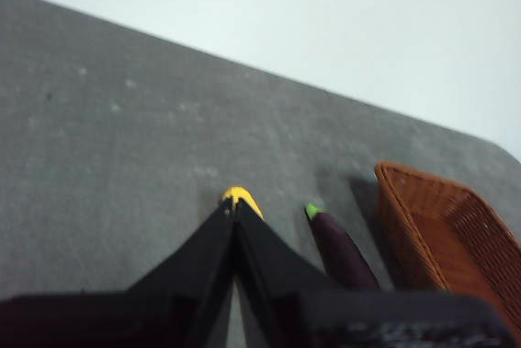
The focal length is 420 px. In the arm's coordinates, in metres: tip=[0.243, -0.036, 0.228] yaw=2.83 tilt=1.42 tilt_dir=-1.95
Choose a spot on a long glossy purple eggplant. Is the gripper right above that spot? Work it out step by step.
Long glossy purple eggplant: pixel (346, 265)
Going straight down, the gripper lands: below the image
Gap right in the image ~ 0.205 m
Gap up in the image ~ 0.202 m
Image right, in the arm's axes = (cos(yaw), sin(yaw)) = (cos(2.83), sin(2.83)) = (-0.952, 0.307)
Image up, in the arm's axes = (-sin(yaw), cos(yaw)) = (-0.307, -0.952)
Move = gap right * image right + gap up * image up = 0.205 * (-0.952, 0.307) + 0.202 * (-0.307, -0.952) = (-0.257, -0.129) m
New position = tip + move = (0.243, -0.036) + (-0.257, -0.129) = (-0.014, -0.165) m
Distance to move = sqrt((-0.257)**2 + (-0.129)**2) = 0.288 m
Lined up (within 0.02 m)? 0.288 >= 0.02, so no
